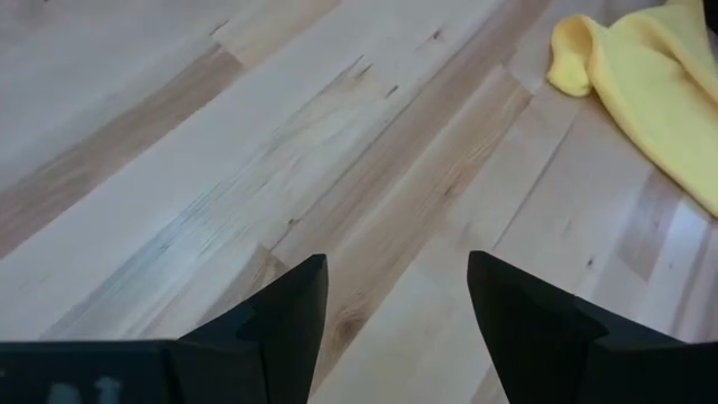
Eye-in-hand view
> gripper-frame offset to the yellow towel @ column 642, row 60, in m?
right by 0.276, up by 0.071, forward by 0.303
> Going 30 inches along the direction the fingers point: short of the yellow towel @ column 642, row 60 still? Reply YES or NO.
NO
